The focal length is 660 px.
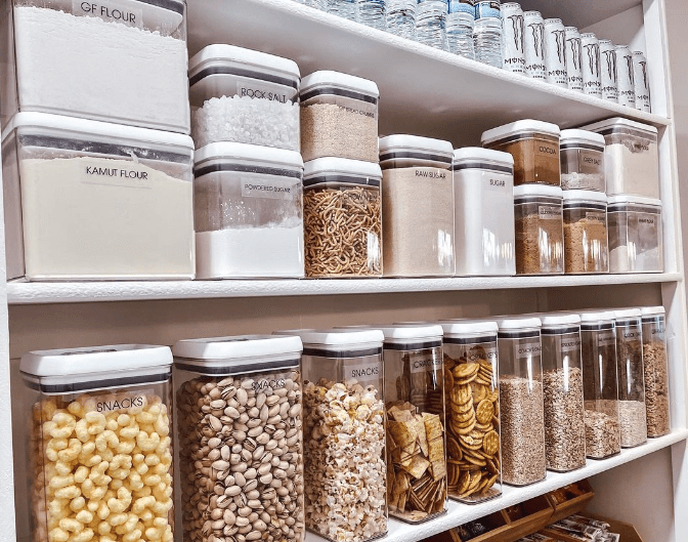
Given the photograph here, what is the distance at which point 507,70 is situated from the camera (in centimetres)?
150

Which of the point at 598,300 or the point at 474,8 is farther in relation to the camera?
the point at 598,300

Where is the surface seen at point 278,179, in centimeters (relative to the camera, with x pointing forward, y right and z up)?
(109, -11, 15)

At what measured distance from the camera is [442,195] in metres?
1.32

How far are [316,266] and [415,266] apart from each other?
21 cm

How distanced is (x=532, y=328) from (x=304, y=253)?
2.02ft

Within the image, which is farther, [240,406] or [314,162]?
[314,162]

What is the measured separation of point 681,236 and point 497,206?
740 mm

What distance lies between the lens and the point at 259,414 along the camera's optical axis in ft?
3.34

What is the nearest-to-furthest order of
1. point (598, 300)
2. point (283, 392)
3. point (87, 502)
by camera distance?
point (87, 502)
point (283, 392)
point (598, 300)

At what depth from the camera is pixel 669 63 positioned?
186 cm

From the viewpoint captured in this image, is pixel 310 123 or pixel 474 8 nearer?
pixel 310 123

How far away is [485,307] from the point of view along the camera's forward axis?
197cm

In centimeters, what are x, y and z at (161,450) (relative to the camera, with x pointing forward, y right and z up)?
(93, -26, -25)

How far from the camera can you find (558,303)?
2117 mm

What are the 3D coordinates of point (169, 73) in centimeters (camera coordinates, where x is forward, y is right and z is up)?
(97, -26, 29)

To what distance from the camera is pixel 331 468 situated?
1.14 m

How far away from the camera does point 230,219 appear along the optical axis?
40.7 inches

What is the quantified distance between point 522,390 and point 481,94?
0.69m

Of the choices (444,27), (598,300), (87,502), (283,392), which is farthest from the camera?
(598,300)

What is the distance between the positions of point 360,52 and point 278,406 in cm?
70

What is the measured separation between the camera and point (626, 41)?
196 cm

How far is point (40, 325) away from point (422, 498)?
782mm
